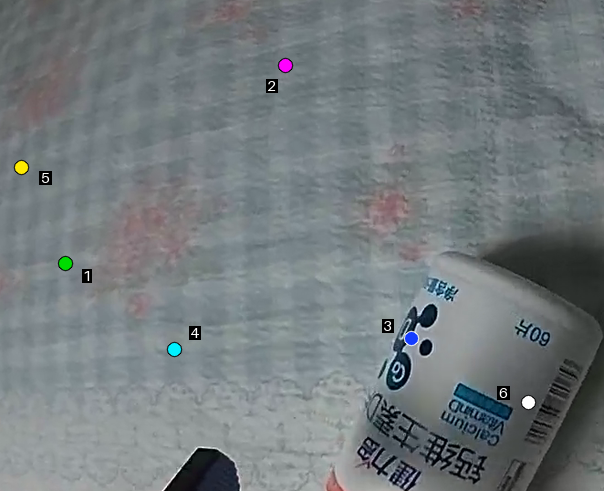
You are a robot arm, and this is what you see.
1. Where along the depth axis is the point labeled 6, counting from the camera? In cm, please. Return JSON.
{"value_cm": 11.0}
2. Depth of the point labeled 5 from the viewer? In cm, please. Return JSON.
{"value_cm": 25.5}
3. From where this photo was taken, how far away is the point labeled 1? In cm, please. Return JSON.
{"value_cm": 22.7}
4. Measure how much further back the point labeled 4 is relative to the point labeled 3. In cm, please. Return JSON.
{"value_cm": 6.7}
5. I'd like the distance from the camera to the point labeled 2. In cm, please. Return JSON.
{"value_cm": 19.8}
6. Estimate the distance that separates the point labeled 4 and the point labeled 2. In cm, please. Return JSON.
{"value_cm": 10.7}
